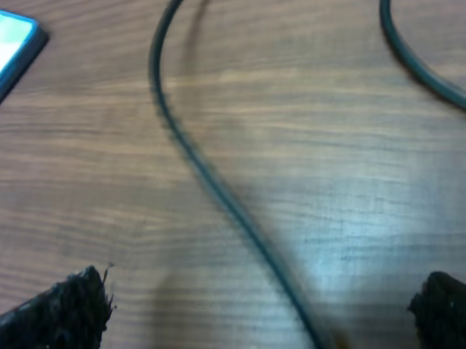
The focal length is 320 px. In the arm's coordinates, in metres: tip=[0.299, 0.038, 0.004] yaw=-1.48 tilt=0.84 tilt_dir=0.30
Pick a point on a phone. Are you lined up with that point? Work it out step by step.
Phone: pixel (0, 37)
Spot straight below the gripper: (280, 288)
Offset right in the picture ~ -0.175 m
Offset up in the picture ~ 0.143 m
Picture right, in the arm's axes = (cos(yaw), sin(yaw)) = (cos(-1.48), sin(-1.48)) = (0.091, -0.996)
Picture up, in the arm's axes = (-sin(yaw), cos(yaw)) = (0.996, 0.091)
Move = offset right * picture right + offset up * picture up = -0.175 * (0.091, -0.996) + 0.143 * (0.996, 0.091) = (0.127, 0.187) m
Goal = tip + move = (0.299, 0.038) + (0.127, 0.187) = (0.426, 0.225) m
Distance to move = sqrt(0.127**2 + 0.187**2) = 0.226 m
Lined up (within 0.02 m)? 0.226 >= 0.02, so no
